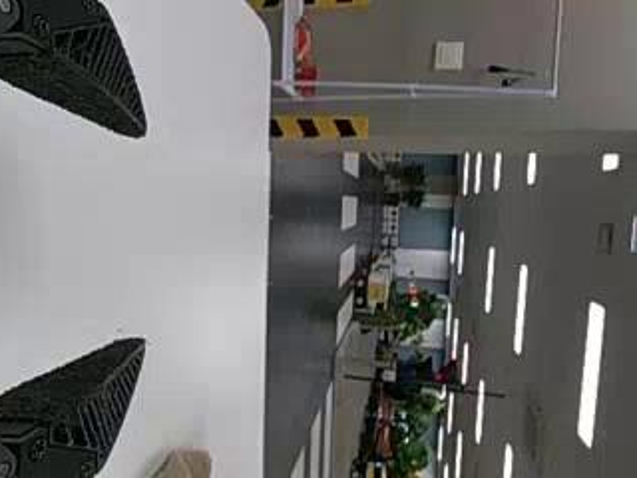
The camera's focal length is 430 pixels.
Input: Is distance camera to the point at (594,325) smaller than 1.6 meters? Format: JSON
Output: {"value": false}
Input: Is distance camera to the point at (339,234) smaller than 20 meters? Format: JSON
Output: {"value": true}
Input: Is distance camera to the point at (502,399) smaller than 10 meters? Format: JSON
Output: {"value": true}
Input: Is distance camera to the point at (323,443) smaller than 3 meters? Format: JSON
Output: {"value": false}
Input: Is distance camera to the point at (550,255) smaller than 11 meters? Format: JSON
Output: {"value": true}
